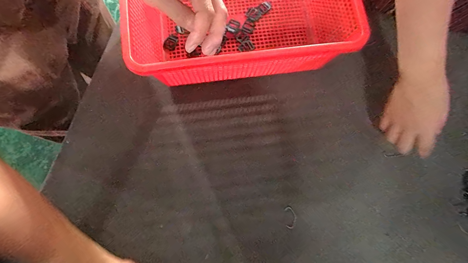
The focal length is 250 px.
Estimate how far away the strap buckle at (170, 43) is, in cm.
45.7
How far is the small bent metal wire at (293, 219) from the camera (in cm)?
40.0
